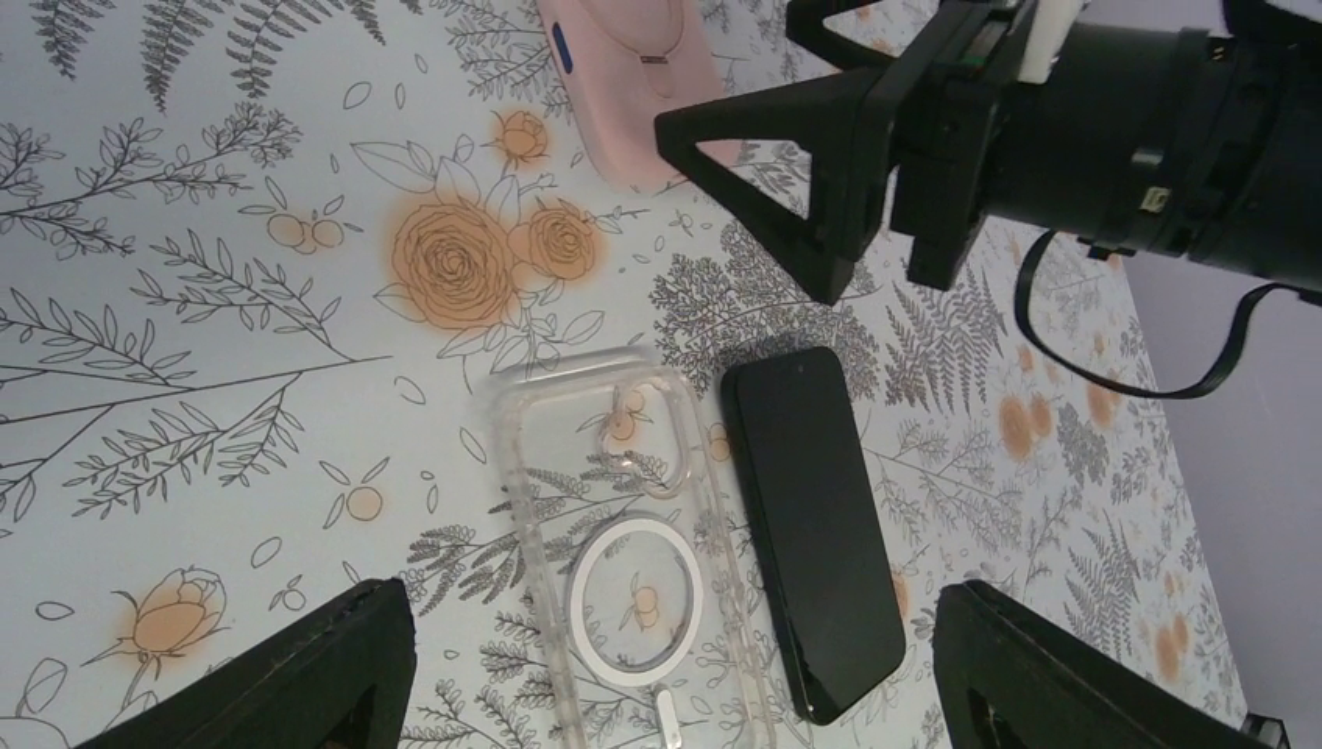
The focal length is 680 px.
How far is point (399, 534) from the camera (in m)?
0.187
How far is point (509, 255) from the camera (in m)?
0.225
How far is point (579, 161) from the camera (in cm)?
25.1
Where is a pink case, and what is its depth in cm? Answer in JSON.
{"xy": [639, 74], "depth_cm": 26.1}
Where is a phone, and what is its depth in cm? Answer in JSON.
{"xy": [791, 429], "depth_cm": 28.0}
